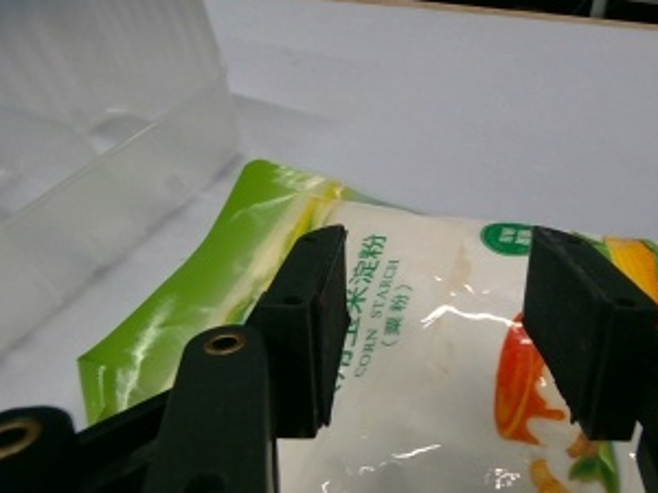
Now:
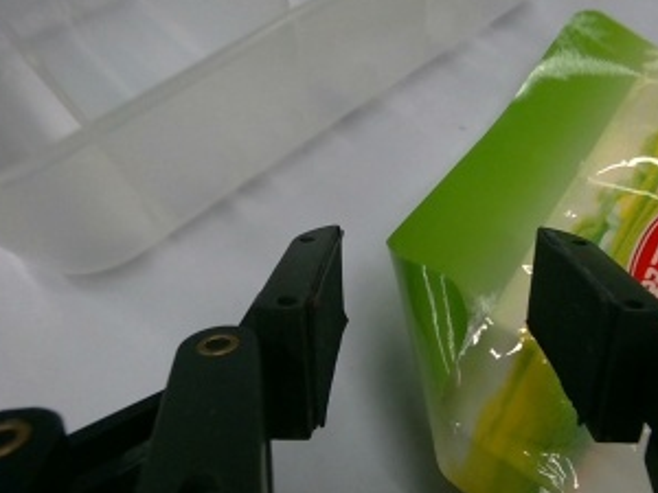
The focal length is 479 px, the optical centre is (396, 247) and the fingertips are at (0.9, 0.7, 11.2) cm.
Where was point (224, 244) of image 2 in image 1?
out of view
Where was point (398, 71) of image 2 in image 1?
[140, 230]
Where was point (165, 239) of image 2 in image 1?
out of view
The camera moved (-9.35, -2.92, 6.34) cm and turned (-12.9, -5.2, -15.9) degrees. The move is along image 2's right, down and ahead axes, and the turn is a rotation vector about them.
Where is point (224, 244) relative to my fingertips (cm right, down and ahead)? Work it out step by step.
Same point in image 1: out of view, so can't triangulate
Estimated depth ≈ 14.1 cm
Right of the camera = (x - centre x) × depth / focal length = (224 - 396) × 14.1 / 479 = -5.1 cm
Down from the camera = (y - centre y) × depth / focal length = (244 - 247) × 14.1 / 479 = -0.1 cm
Offset = (right, down, depth) - fingertips = (-5.1, -0.1, 14.1) - (0.9, 0.7, 11.2) = (-6.0, -0.8, 2.9) cm
Between the fingers? no
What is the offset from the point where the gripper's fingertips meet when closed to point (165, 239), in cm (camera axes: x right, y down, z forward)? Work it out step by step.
Same point in image 1: out of view, so can't triangulate
Estimated depth ≈ 14.3 cm
Right of the camera = (x - centre x) × depth / focal length = (165 - 396) × 14.3 / 479 = -6.9 cm
Down from the camera = (y - centre y) × depth / focal length = (239 - 247) × 14.3 / 479 = -0.2 cm
Offset = (right, down, depth) - fingertips = (-6.9, -0.2, 14.3) - (0.9, 0.7, 11.2) = (-7.8, -0.9, 3.1) cm
Between the fingers? no
